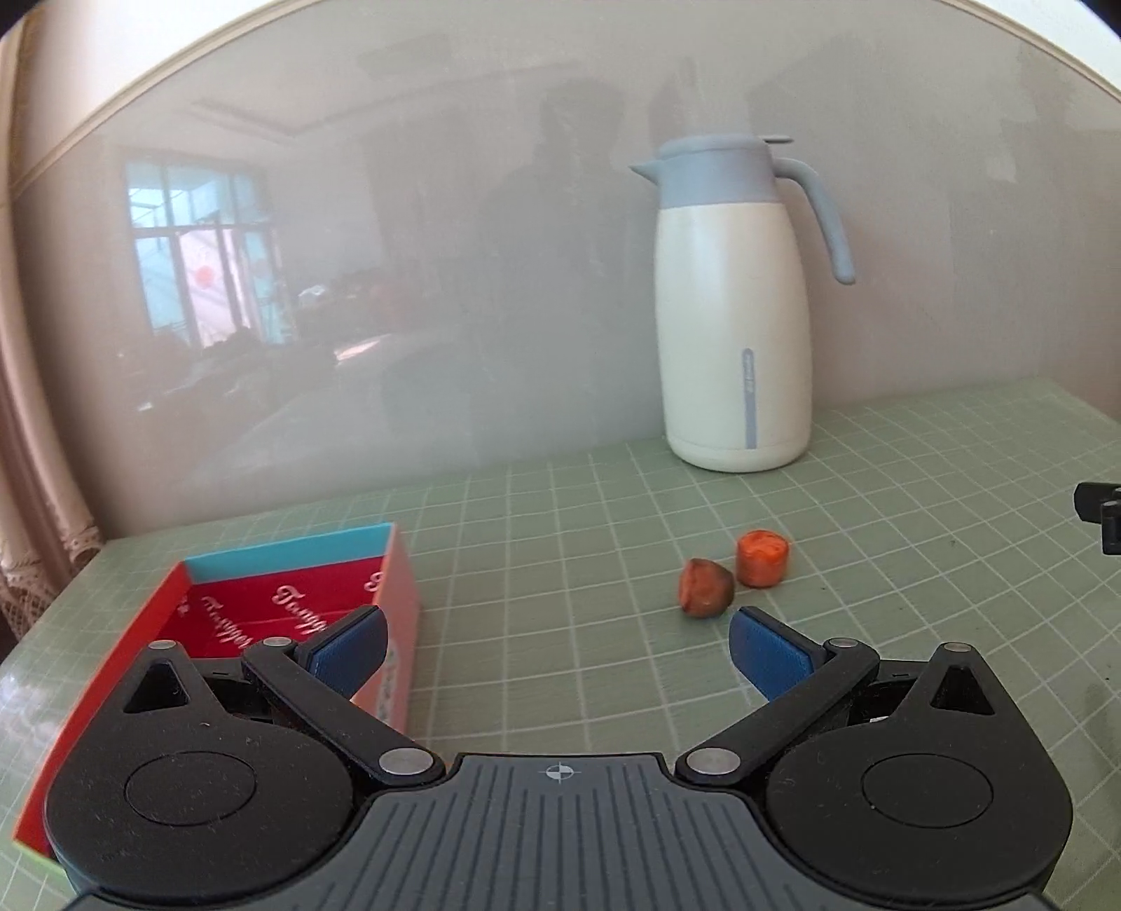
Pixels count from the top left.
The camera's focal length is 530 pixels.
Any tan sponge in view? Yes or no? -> No
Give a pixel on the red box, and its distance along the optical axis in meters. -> (396, 580), 0.27m
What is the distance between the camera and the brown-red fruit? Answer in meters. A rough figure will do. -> 0.25
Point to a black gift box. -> Can't see any black gift box
